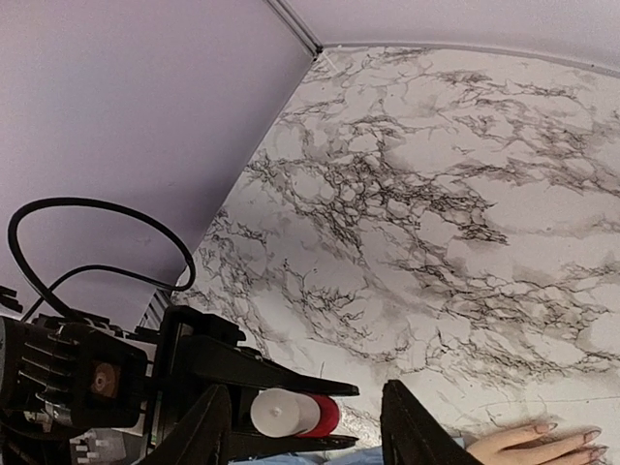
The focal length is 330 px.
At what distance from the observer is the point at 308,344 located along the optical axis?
1.511ft

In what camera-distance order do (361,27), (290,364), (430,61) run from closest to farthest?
(290,364)
(430,61)
(361,27)

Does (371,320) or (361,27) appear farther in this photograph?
(361,27)

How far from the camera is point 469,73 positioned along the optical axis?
1.541 ft

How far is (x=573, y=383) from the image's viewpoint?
24.5 cm

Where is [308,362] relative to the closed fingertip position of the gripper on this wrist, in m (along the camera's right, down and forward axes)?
(0.008, 0.135, 0.356)

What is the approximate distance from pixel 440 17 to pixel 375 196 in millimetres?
365

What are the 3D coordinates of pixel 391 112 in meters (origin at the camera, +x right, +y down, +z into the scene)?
(0.154, -0.201, 0.537)

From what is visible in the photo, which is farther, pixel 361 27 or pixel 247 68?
pixel 247 68

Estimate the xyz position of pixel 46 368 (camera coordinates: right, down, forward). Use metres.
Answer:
(-0.083, 0.045, 0.080)

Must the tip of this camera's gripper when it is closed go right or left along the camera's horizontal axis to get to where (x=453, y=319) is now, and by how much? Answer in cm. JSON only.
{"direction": "right", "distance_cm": 17.8}

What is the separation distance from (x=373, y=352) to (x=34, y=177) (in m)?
0.65

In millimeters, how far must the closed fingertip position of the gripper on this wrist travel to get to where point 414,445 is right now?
37

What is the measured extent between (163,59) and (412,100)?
0.49 m

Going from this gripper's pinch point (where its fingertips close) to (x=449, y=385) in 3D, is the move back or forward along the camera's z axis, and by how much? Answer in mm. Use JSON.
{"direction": "forward", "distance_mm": 235}

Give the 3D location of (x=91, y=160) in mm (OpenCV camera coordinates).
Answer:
(-409, -136, 553)

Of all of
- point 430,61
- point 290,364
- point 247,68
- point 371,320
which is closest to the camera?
point 371,320

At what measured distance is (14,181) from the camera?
0.46 meters

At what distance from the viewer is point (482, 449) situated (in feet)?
0.84

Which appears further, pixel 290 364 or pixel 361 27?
pixel 361 27

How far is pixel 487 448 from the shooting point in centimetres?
25.4

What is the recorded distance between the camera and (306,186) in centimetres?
58.6

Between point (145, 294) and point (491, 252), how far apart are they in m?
0.73

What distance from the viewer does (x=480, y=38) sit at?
472 mm

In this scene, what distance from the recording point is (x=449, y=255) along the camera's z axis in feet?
1.29

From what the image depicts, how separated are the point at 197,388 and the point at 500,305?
332mm

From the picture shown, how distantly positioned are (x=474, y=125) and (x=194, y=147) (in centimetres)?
55.3
